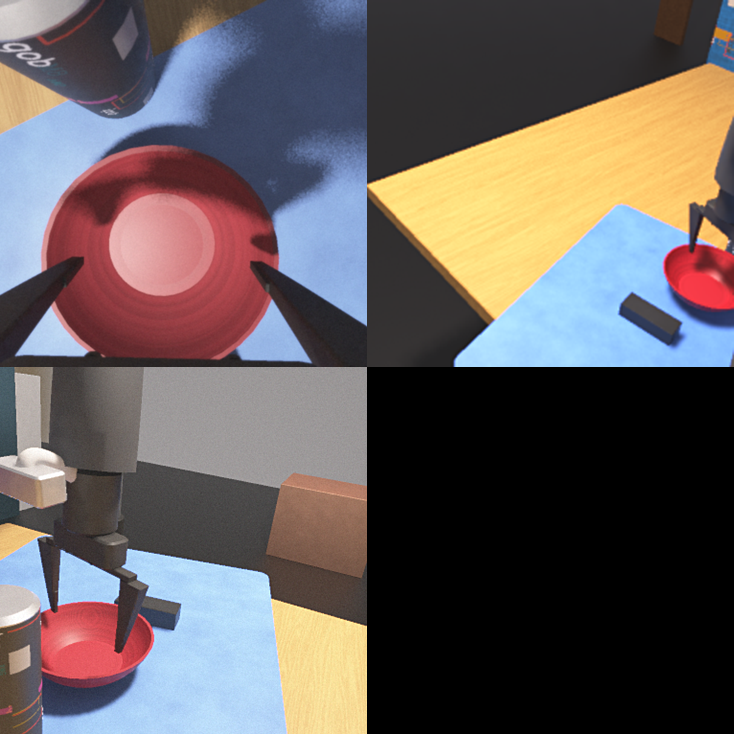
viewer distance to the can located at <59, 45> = 0.062 m
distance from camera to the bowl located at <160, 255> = 0.190 m
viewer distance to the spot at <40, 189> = 0.185 m
